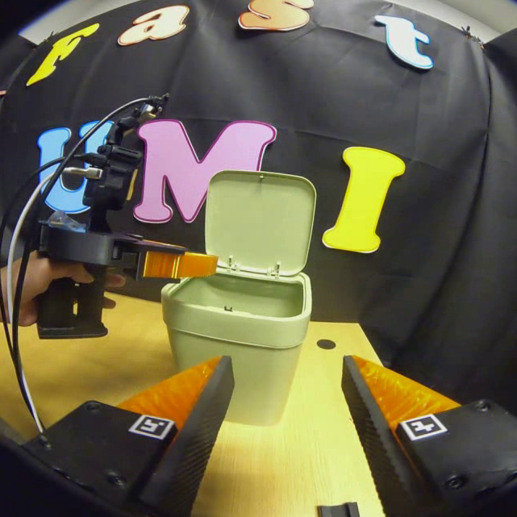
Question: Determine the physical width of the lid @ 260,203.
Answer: 19.4 cm

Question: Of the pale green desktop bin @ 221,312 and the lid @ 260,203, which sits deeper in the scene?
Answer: the lid

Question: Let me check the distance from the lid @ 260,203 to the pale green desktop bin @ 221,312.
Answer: 23.2 cm

